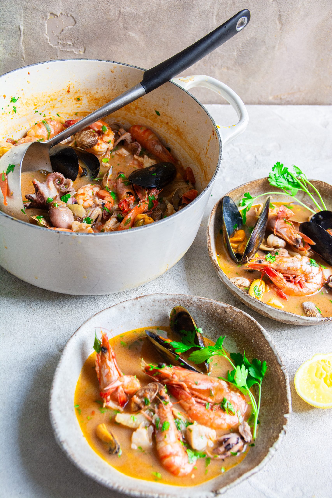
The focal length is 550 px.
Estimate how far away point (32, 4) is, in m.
0.638
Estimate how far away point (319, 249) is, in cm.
56.2
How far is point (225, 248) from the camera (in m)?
0.566
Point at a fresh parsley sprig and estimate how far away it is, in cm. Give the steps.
Pixel: (235, 376)
Edges: (186, 333), (260, 397)
Span in pixels = √((260 - 186)² + (397 - 333)²) = 98 px
True span ≈ 8.1 cm
Distance from the camera = focal length × true span / span in pixels = 550 × 8.1 / 98 = 45.5 cm
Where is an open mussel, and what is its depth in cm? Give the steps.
Pixel: (239, 234)
Edges: (230, 197), (246, 262)
Span in pixels = √((246 - 230)² + (262 - 197)²) = 67 px
True span ≈ 6.9 cm
Distance from the camera = focal length × true span / span in pixels = 550 × 6.9 / 67 = 56.6 cm
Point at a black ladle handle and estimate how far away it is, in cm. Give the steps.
Pixel: (161, 73)
Edges: (49, 146), (249, 16)
Span in pixels = √((249 - 49)² + (146 - 16)²) = 239 px
True span ≈ 23.7 cm
Distance from the camera = focal length × true span / span in pixels = 550 × 23.7 / 239 = 54.5 cm
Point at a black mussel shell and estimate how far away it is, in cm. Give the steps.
Pixel: (230, 224)
Edges: (227, 195), (235, 262)
Span in pixels = √((235 - 227)² + (262 - 195)²) = 67 px
True span ≈ 7.0 cm
Distance from the camera = focal length × true span / span in pixels = 550 × 7.0 / 67 = 57.5 cm
